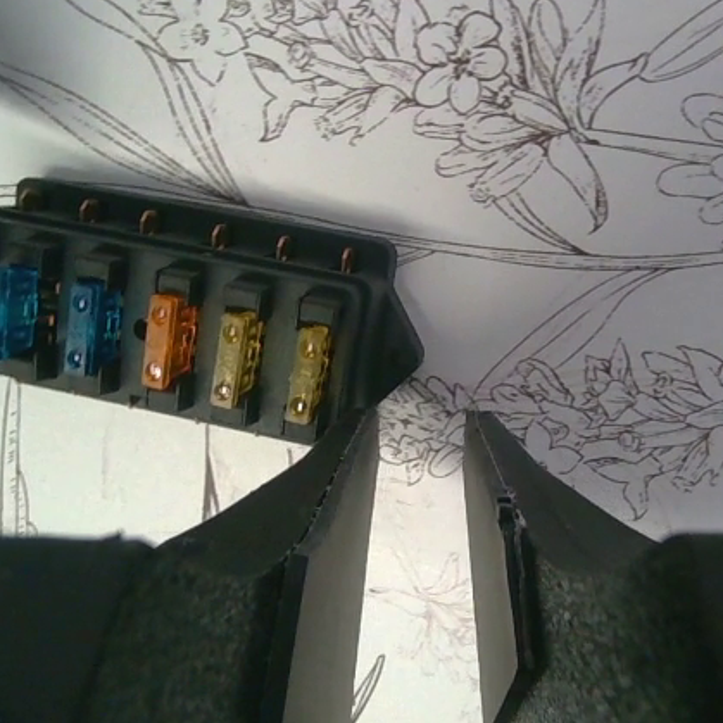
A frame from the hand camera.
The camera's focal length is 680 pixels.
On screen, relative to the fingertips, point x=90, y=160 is higher.
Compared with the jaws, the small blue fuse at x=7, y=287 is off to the left.
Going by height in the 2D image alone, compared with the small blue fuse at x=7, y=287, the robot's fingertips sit lower.
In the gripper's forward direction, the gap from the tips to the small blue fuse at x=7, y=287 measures 2.4 cm.
